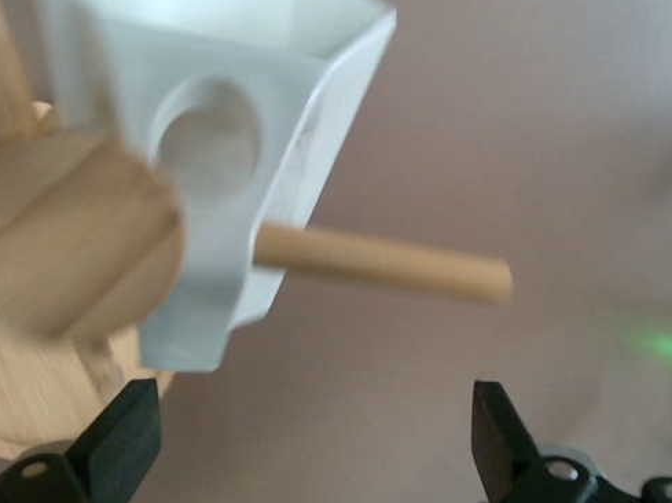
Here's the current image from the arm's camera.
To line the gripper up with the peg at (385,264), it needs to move 1.8 cm right.
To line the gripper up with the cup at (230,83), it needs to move 1.4 cm left.
